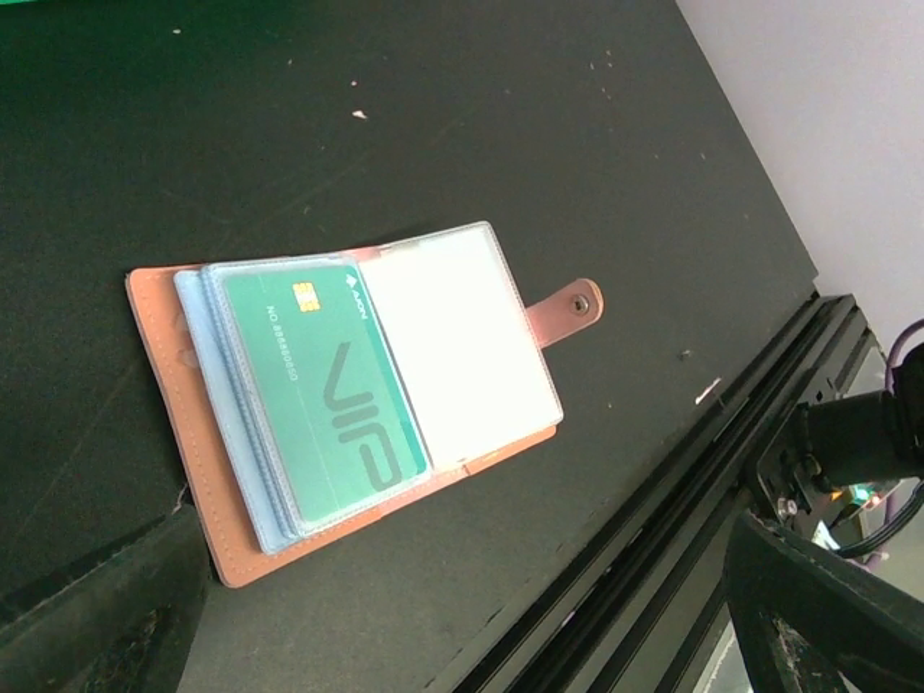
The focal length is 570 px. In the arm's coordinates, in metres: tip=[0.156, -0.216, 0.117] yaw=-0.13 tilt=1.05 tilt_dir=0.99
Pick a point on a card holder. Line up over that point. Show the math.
Card holder: at (189, 433)
Where the gripper would land: (257, 577)
Offset right in the image ≈ -0.028 m
Offset up in the image ≈ 0.040 m
Image right, in the arm's axes = (cos(yaw), sin(yaw)) = (cos(-0.13), sin(-0.13)) = (0.992, -0.130)
Image up, in the arm's axes = (-sin(yaw), cos(yaw)) = (0.130, 0.992)
Move = offset right × image right + offset up × image up = -0.028 × (0.992, -0.130) + 0.040 × (0.130, 0.992) = (-0.023, 0.043) m
Target = tip + move = (0.156, -0.216) + (-0.023, 0.043) = (0.133, -0.173) m
Length of the move = √((-0.023)² + 0.043²) = 0.049 m
Lined up to begin with (within 0.02 m)? 0.049 ≥ 0.02, so no
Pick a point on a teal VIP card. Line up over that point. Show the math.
Teal VIP card: at (324, 390)
Where the gripper would land: (257, 577)
Offset right in the image ≈ 0.010 m
Offset up in the image ≈ 0.062 m
Image right, in the arm's axes = (cos(yaw), sin(yaw)) = (cos(-0.13), sin(-0.13)) = (0.992, -0.130)
Image up, in the arm's axes = (-sin(yaw), cos(yaw)) = (0.130, 0.992)
Move = offset right × image right + offset up × image up = 0.010 × (0.992, -0.130) + 0.062 × (0.130, 0.992) = (0.018, 0.060) m
Target = tip + move = (0.156, -0.216) + (0.018, 0.060) = (0.174, -0.156) m
Length of the move = √(0.018² + 0.060²) = 0.063 m
Lined up to begin with (within 0.02 m)? 0.063 ≥ 0.02, so no
